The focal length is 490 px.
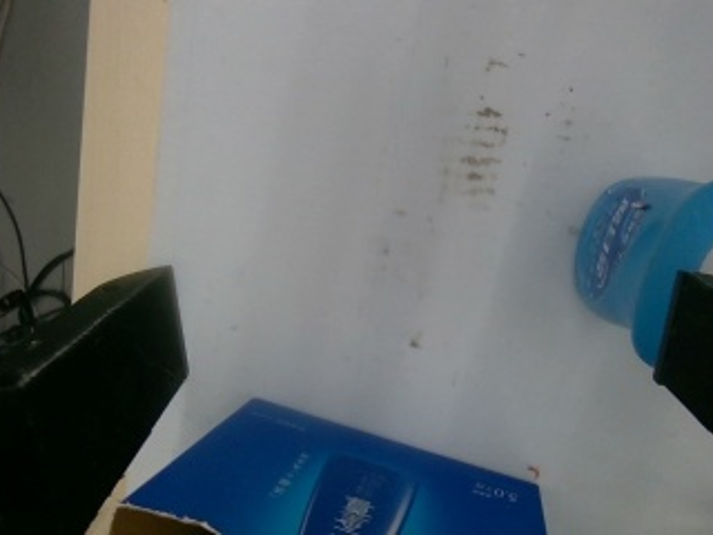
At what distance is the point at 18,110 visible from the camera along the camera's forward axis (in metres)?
1.21

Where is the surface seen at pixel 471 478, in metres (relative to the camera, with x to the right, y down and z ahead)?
(0.087, 0.159, 0.361)

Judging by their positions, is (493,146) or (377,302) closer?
(493,146)

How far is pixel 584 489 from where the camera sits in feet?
1.19

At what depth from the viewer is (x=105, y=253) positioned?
1.498ft

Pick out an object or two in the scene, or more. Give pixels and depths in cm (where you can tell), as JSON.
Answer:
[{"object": "blue bottle", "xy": [667, 261]}, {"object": "blue box", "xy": [344, 478], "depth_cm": 33.1}]

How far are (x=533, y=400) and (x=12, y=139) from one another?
4.541ft

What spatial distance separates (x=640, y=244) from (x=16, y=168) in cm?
143.9

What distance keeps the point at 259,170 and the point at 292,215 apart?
45mm

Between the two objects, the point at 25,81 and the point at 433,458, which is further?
the point at 25,81

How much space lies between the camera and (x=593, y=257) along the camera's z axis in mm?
288

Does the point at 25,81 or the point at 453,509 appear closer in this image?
the point at 453,509

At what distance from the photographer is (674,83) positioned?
12.14 inches

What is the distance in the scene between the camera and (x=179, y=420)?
445 mm

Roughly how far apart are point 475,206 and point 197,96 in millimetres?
238

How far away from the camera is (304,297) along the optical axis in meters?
0.40

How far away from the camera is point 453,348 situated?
14.63 inches

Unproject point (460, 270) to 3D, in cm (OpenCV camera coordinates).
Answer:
(7.8, 0.3, 36.2)
